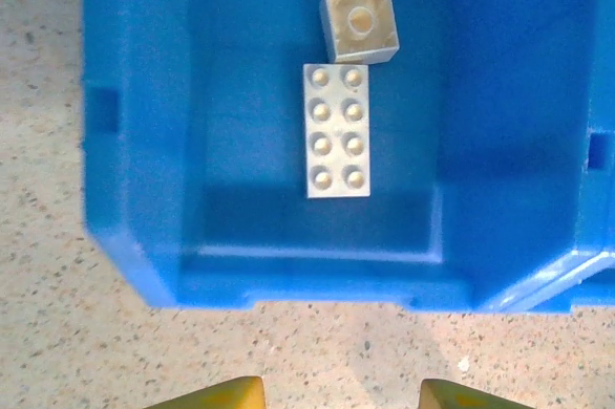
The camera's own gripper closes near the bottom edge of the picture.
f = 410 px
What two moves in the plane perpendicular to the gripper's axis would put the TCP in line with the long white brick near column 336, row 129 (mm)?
4mm to the left; 35mm up
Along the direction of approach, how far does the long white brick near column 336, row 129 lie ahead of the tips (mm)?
136mm
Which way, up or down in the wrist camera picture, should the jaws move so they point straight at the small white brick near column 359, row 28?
up
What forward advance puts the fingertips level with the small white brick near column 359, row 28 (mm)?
153mm
